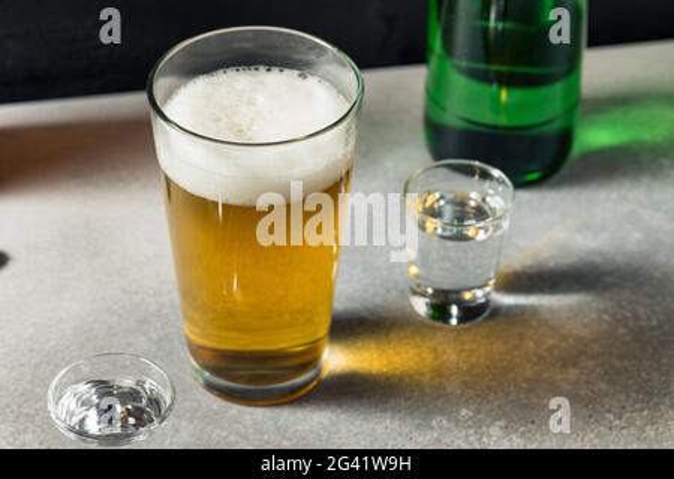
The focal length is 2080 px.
Operator: The pint glass of beer at (x=222, y=213) vs the spot at pixel (x=659, y=258): is the first one farther from the camera? True or false?
Robot: false
Operator: What depth would a depth sensor at the camera report for the spot at pixel (x=619, y=181) (cm)? Leave out the unit.
Robot: 103.7
Operator: How far off is the spot at pixel (x=83, y=63) from whoever took this picture (cm)? Leave out the unit.
Robot: 109.3
Operator: Range to the spot at pixel (x=6, y=277) (cm)? Leave out the unit.
Robot: 96.1
Operator: How much is the distance from the pint glass of beer at (x=222, y=213) to the spot at pixel (x=619, y=181) (cm)? Leave out the unit.
Robot: 28.3
Operator: Please estimate how far the spot at pixel (x=659, y=258) lies from the spot at pixel (x=83, y=63). (Unit: cm) Leave out the unit.
Robot: 32.1
